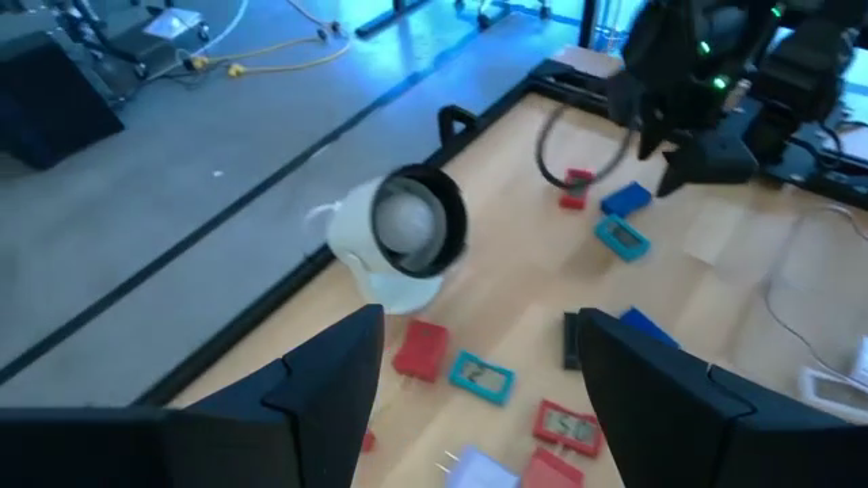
Say how far the tool tip is from the red plug block seen at (417, 361). I need it in inches.

14.4 inches

